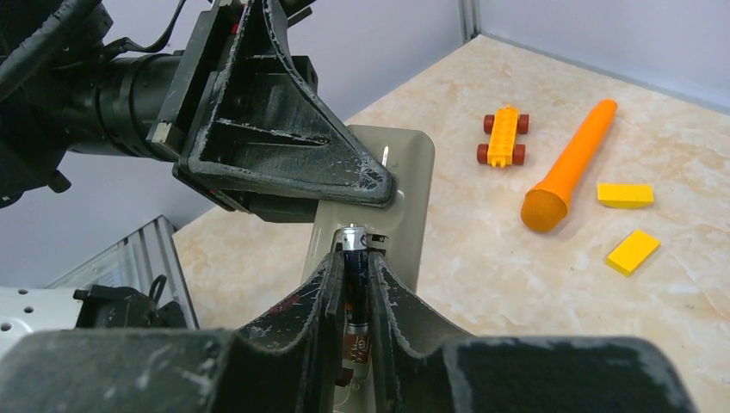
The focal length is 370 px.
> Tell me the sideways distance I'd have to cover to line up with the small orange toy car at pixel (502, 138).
19.4 centimeters right.
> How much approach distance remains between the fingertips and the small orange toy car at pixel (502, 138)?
~32.4 centimeters.
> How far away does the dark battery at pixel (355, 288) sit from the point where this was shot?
~13.4 centimeters.
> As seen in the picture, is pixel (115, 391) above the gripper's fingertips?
No.
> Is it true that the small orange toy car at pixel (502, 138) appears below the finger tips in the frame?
No.
